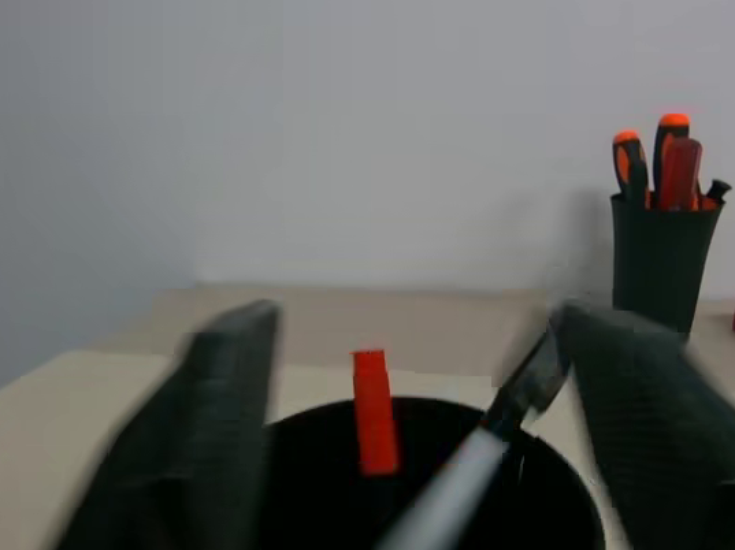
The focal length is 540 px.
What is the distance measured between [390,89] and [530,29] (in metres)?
0.142

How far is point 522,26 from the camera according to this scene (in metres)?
0.500

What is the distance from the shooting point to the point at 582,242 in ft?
1.786

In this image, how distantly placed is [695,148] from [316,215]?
1.173ft

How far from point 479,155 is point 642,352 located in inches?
19.25

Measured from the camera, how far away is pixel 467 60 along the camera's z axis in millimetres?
518

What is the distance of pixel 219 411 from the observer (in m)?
0.068

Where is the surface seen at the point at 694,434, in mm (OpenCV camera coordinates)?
(39, 19, 63)

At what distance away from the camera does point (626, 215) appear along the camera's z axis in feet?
1.410

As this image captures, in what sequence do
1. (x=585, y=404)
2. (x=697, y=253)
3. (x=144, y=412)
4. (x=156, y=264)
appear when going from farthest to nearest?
(x=156, y=264) → (x=697, y=253) → (x=585, y=404) → (x=144, y=412)

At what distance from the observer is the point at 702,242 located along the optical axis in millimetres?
419

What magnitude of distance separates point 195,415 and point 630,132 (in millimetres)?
484

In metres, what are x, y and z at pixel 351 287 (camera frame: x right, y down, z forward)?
(-0.019, 0.015, 0.608)

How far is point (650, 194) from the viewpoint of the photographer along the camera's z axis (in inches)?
16.61

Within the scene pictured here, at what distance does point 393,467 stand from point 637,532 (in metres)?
0.078

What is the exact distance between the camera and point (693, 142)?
1.292 ft

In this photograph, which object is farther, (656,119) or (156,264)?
(156,264)

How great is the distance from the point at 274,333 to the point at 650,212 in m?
0.398

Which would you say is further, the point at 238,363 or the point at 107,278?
the point at 107,278

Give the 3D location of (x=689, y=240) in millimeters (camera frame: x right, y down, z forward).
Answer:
(249, -27, 415)

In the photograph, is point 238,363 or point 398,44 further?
point 398,44

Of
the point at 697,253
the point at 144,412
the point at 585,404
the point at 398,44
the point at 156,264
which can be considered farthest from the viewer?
the point at 156,264

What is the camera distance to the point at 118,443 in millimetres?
63
